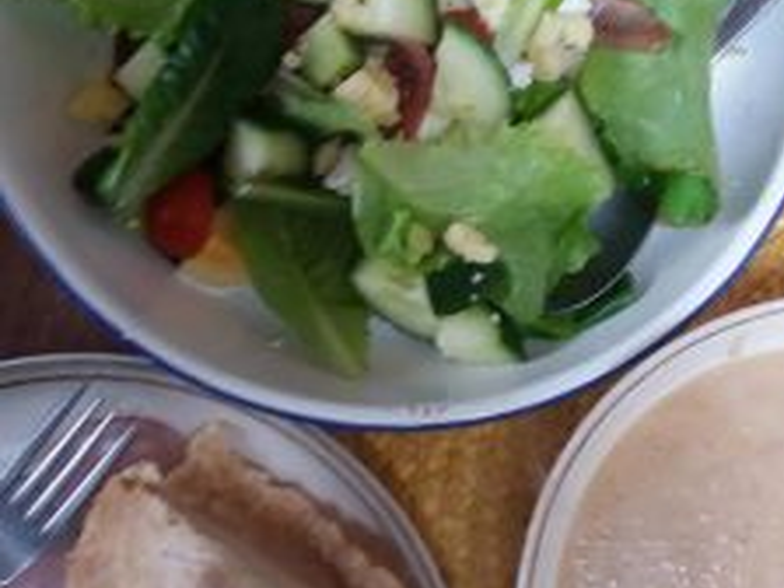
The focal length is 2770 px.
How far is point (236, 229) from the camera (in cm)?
70.1
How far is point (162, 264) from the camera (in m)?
0.710
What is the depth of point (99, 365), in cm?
76.2
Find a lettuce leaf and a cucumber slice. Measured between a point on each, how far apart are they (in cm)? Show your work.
Lettuce leaf: pixel (677, 71), depth: about 69.2 cm
Cucumber slice: pixel (467, 89), depth: about 68.4 cm
Difference across the image: about 5.3 cm
Depth difference = 69.2 - 68.4 = 0.8 cm
Straight-line distance = sqrt(difference across the image^2 + depth difference^2) = sqrt(5.3^2 + 0.8^2) = 5.4 cm
